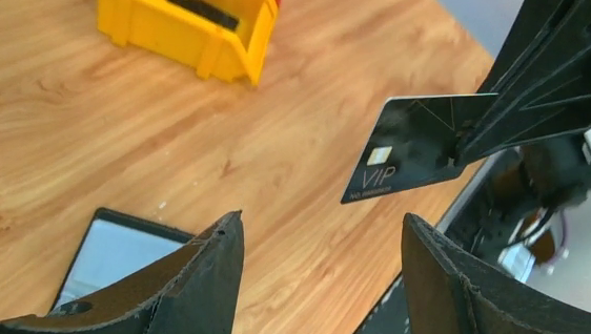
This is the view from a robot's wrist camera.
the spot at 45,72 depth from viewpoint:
17 inches
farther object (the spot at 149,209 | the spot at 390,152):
the spot at 149,209
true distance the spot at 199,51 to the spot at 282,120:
5 inches
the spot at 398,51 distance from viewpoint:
26 inches
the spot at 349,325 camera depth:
17 inches
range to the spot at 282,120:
20 inches
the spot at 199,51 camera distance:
19 inches
